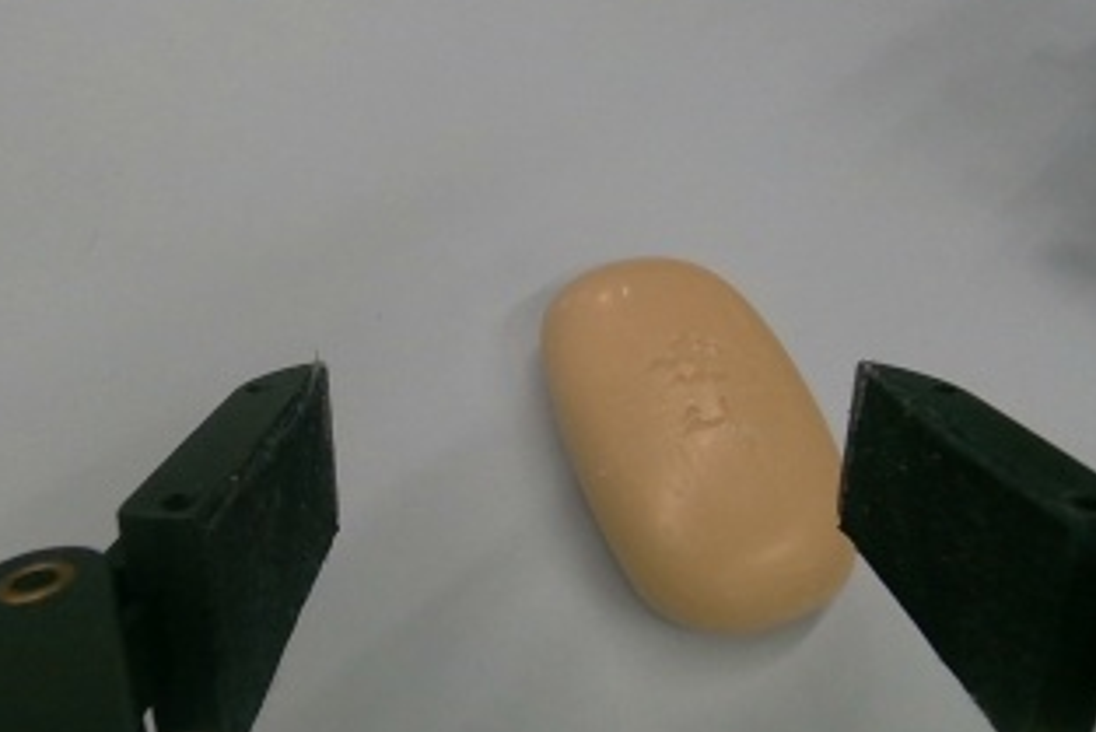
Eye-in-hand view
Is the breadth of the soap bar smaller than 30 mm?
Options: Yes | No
No
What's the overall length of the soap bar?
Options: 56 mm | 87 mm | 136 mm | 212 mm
87 mm
